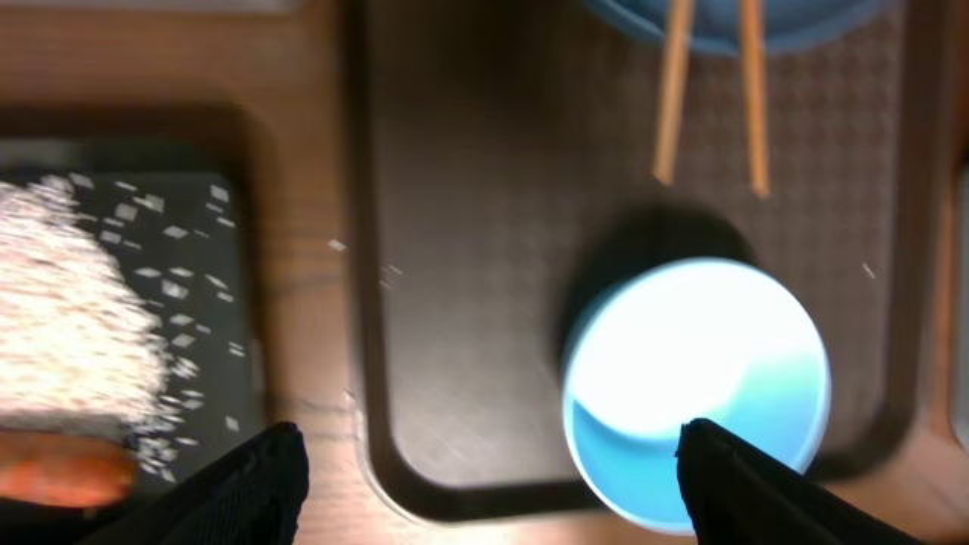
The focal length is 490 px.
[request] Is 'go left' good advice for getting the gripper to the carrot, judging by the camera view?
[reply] yes
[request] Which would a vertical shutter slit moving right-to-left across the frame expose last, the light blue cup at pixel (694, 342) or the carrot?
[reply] the carrot
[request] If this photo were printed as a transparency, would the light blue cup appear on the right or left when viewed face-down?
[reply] left
